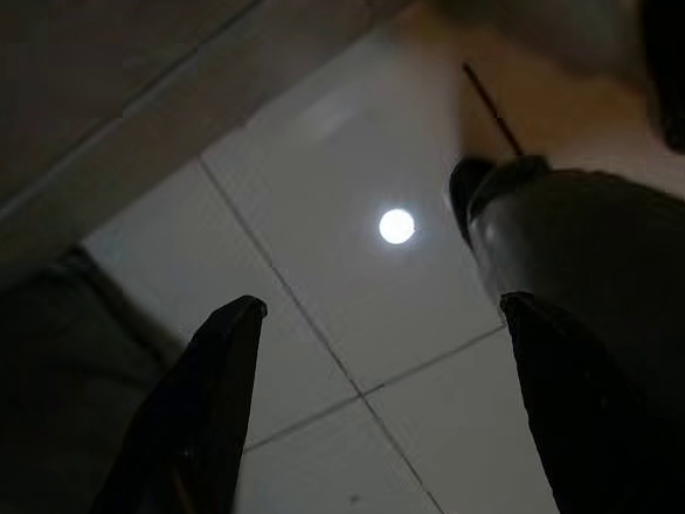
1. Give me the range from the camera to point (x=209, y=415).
~7.3 cm
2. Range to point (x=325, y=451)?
~69.9 cm
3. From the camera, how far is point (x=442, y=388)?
~65.1 cm
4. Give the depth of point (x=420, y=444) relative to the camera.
~67.8 cm
